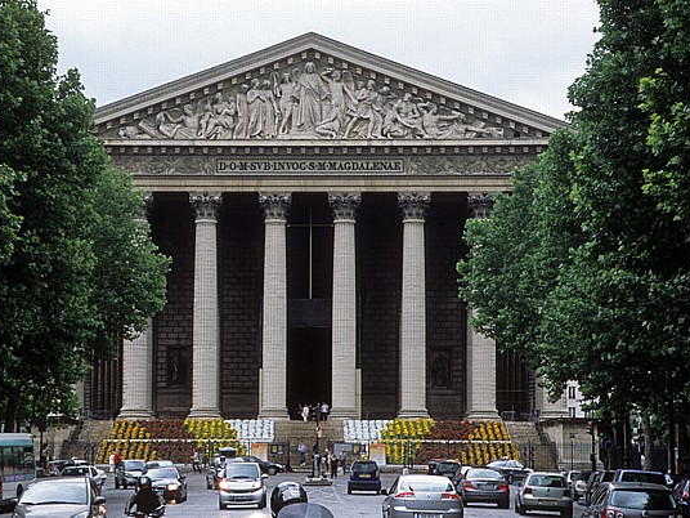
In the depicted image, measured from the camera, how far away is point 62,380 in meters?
51.7

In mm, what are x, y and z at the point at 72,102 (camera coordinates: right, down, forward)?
(-8644, -4967, 46182)

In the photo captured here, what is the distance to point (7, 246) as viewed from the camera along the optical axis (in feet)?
124

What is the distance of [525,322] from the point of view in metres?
57.8

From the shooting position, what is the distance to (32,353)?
150 ft

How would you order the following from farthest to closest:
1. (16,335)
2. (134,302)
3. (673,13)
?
(134,302)
(16,335)
(673,13)

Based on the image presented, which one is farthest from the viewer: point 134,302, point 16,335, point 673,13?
point 134,302

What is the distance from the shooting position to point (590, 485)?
5078 cm

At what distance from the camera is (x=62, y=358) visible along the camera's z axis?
154 ft

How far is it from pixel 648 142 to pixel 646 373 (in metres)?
14.5

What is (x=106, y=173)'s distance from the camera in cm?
6190

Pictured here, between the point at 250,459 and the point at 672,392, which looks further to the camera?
the point at 250,459

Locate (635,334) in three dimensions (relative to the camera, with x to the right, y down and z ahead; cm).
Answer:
(713, 185, 3609)

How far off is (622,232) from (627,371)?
1036 centimetres

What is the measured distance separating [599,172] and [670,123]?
4.65 meters

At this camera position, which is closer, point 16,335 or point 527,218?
point 16,335

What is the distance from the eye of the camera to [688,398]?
45484mm

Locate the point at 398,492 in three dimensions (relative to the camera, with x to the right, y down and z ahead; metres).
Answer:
(1.38, 6.02, 37.67)

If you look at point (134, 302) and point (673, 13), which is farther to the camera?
point (134, 302)

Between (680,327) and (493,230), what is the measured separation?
106 feet

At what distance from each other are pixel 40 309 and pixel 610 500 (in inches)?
722

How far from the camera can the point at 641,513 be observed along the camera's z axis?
112 feet

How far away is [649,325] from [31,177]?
19.9 metres
